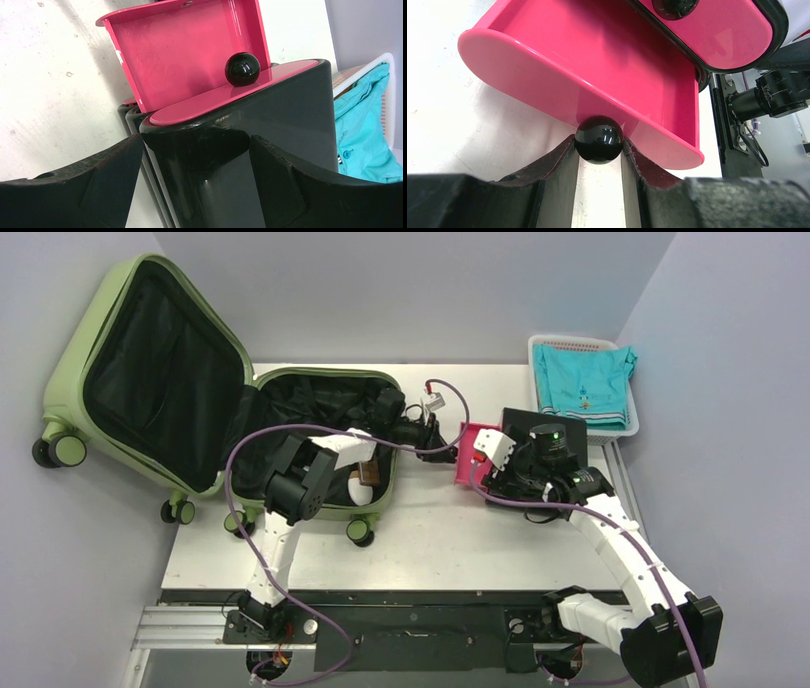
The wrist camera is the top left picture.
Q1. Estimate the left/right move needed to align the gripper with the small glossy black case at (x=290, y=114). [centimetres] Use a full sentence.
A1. Taken left-right from the claw, the small glossy black case at (x=290, y=114) is located 7.7 cm right.

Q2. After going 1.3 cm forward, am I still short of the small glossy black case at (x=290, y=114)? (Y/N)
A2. Y.

